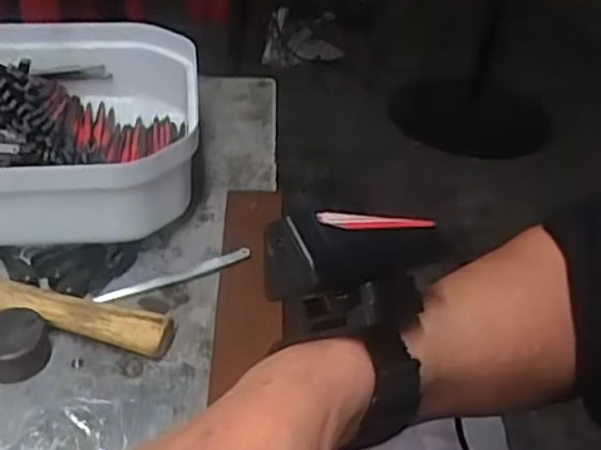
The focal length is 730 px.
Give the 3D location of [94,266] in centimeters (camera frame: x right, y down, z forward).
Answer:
(-12.4, 2.5, 42.6)

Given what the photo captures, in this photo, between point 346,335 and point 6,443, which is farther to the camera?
point 6,443

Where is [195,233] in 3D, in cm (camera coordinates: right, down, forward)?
(-7.1, 0.6, 48.7)

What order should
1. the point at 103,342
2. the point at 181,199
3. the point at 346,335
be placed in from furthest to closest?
the point at 181,199 → the point at 103,342 → the point at 346,335

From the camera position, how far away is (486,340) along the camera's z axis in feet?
1.011

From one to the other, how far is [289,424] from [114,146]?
13.80 inches

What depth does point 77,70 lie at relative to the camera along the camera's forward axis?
0.590m

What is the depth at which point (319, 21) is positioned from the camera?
2.580m

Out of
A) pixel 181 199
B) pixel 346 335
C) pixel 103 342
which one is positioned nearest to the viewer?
pixel 346 335

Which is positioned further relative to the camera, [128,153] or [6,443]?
[128,153]

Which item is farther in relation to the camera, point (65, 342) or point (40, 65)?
point (40, 65)

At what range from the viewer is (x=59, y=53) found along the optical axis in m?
0.582

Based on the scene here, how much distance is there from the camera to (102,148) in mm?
525

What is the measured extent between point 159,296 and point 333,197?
149.2cm

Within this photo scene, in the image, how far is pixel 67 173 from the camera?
1.326 feet

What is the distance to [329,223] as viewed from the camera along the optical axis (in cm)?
27.3

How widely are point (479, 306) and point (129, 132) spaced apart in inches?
13.83

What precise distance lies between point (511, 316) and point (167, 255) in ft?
0.754

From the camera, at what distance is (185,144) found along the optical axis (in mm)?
442

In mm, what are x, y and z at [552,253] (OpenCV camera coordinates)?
(113, 14, 341)

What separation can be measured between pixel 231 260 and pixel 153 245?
55 millimetres

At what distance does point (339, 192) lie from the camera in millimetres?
1900

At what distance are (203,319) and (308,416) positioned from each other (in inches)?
7.05
